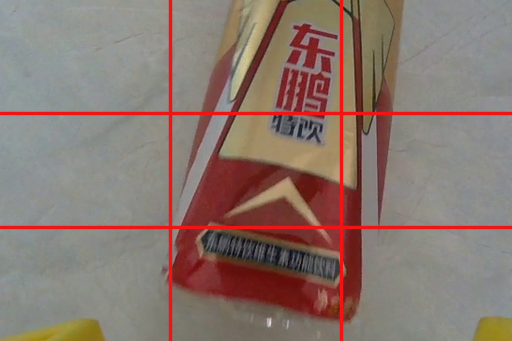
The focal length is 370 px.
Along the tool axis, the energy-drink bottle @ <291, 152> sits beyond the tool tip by 1.0 inches.
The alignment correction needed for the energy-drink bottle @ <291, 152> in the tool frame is 0.0 inches right and 1.6 inches up.
